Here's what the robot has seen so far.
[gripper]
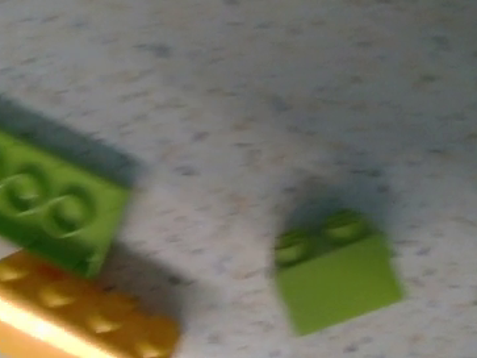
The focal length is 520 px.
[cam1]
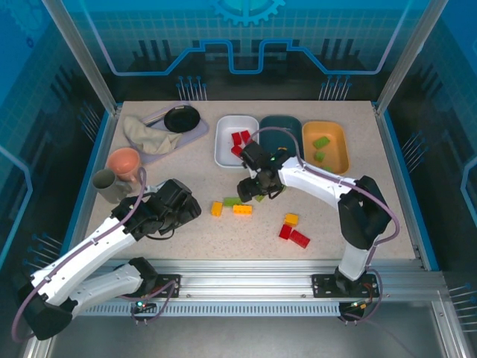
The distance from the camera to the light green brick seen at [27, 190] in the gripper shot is 16.0 cm.
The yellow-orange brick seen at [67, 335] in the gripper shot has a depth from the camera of 14.1 cm.
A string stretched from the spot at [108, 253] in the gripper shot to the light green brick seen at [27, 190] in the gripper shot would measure 3.3 cm.
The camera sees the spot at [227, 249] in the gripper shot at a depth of 16.8 cm.
